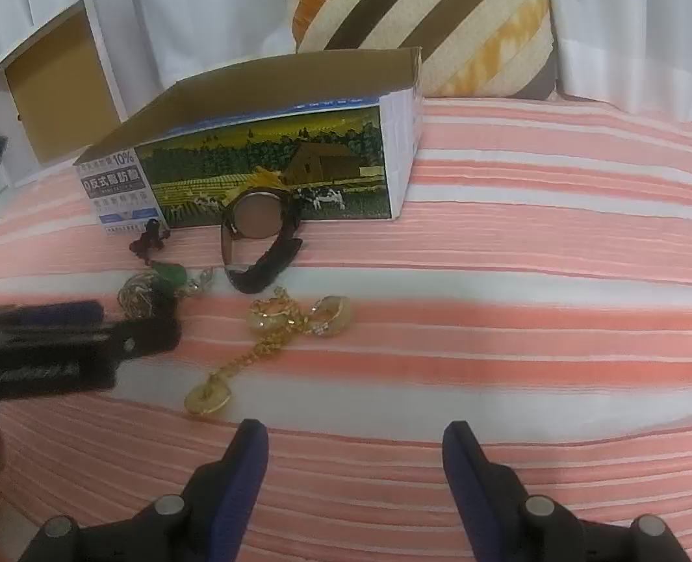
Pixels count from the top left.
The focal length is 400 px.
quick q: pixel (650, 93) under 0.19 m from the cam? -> no
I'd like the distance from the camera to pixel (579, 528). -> 0.058 m
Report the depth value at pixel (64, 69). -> 0.599 m
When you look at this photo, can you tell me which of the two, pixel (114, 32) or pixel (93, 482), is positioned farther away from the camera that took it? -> pixel (114, 32)
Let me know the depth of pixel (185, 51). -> 0.601 m
